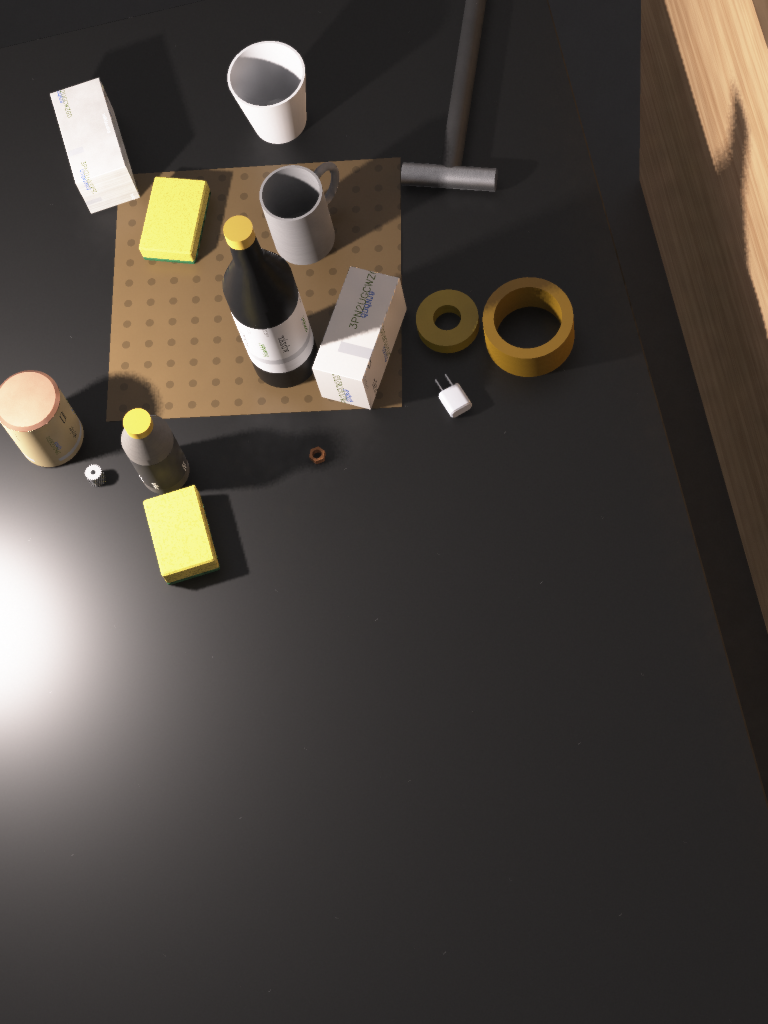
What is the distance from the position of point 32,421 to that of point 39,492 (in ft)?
0.389

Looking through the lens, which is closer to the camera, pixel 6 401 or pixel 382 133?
pixel 6 401

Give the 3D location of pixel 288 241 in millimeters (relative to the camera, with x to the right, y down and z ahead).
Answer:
(-109, -308, 2263)

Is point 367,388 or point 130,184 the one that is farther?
point 130,184

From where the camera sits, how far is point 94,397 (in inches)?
89.88

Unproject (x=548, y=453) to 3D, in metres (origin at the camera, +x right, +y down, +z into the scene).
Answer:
(0.182, -0.065, 2.193)

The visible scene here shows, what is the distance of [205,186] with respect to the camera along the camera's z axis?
2336 mm

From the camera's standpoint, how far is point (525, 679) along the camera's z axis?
6.900 feet

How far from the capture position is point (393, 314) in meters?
2.222

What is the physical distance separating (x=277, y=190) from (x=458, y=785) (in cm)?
71.3

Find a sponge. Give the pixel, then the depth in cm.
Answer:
[181,535], 217.3 cm

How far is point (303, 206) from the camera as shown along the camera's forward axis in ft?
7.619

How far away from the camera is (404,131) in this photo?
93.05 inches

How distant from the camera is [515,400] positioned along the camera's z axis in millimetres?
2221

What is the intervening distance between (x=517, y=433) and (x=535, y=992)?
60.9cm

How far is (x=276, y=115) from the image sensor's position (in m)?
2.302

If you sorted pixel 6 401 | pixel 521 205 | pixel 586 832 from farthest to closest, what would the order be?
1. pixel 521 205
2. pixel 6 401
3. pixel 586 832

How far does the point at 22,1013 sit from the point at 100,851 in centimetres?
18.1
